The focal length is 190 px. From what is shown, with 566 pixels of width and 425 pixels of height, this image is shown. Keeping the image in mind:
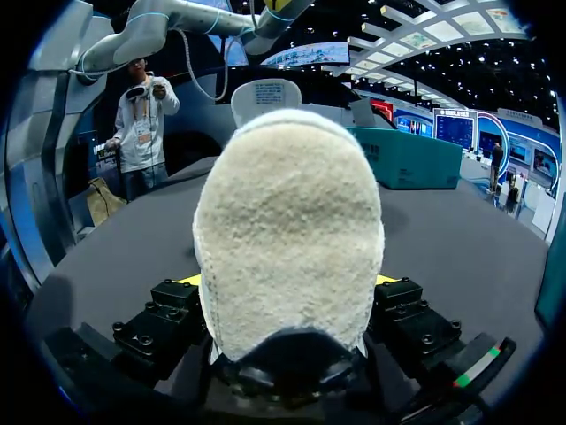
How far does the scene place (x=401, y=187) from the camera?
39.2 centimetres

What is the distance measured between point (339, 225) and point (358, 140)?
569 mm

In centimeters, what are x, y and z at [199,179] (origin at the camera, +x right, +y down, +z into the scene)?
(-24.3, -6.9, 47.9)

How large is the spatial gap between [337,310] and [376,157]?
1.583 feet

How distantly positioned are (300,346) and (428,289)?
0.506 feet

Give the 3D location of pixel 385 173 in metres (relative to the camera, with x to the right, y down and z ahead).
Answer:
(0.243, -0.074, 0.416)

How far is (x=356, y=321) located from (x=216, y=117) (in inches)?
108.41

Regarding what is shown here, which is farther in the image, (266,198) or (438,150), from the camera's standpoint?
(438,150)

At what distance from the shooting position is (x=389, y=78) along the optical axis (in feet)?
15.381

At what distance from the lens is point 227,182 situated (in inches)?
2.04

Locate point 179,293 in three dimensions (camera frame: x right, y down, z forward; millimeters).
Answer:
(-47, 39, 66)

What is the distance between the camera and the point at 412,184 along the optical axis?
39.2 centimetres

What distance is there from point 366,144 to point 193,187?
1.586 ft

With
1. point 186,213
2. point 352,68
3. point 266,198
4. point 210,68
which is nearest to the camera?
point 266,198

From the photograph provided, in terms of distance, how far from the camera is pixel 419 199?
1.098ft

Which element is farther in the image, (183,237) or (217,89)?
(217,89)

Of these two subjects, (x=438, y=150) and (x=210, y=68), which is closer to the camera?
(x=438, y=150)

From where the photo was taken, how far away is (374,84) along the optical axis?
15.801 feet

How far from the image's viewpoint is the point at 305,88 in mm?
2306

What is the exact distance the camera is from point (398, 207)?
29.8 centimetres

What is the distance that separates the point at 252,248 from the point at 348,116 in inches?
114.81

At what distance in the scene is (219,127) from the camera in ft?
7.693

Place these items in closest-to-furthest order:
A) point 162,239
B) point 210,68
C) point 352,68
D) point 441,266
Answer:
point 441,266 → point 162,239 → point 210,68 → point 352,68
